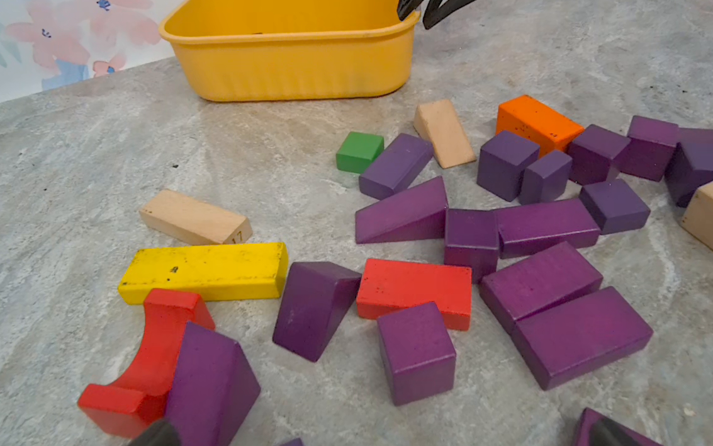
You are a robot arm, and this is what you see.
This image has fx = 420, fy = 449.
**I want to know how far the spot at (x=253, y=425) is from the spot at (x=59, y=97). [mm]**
The distance is about 424 millimetres.

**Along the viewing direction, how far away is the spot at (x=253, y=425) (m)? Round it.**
Looks like 0.20 metres.

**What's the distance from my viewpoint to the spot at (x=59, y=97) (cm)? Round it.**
46 centimetres from the camera.

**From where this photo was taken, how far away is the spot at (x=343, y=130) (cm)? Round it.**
Roughly 36 centimetres.

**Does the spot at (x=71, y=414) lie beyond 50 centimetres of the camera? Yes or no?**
no

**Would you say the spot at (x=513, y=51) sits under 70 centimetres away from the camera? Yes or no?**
yes

